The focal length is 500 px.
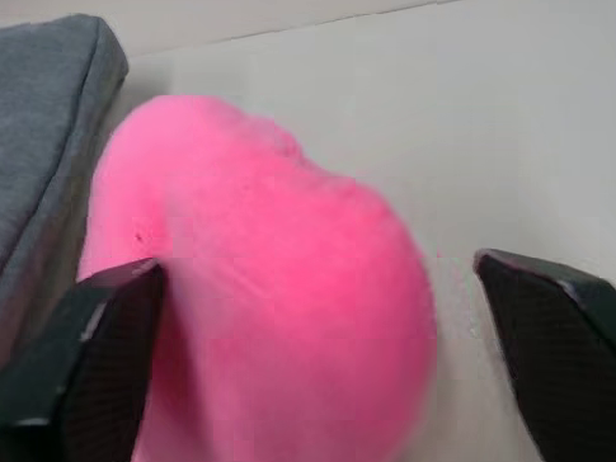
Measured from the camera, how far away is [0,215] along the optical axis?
0.428 ft

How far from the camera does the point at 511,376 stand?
3.54 inches

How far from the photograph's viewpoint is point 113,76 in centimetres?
18.4

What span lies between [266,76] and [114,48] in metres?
0.071

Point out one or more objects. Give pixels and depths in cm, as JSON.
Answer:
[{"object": "ball", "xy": [274, 312], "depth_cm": 8.0}]

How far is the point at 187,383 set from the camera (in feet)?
0.291

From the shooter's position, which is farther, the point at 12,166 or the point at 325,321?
the point at 12,166

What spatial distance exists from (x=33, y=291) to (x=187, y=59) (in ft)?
0.564

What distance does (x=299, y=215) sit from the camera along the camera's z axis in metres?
0.092

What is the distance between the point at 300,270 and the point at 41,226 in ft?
0.279

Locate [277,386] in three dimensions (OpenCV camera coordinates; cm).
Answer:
(-0.5, 2.4, 7.8)

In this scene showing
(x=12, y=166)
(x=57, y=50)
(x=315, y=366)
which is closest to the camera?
(x=315, y=366)

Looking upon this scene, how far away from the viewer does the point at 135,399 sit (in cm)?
7.7

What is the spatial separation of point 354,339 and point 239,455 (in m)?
0.028

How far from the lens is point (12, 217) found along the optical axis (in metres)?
0.129

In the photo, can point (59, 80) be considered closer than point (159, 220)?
No

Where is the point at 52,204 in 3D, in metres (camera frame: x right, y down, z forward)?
(-0.072, -0.007, 0.135)

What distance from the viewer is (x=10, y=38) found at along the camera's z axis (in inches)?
7.35
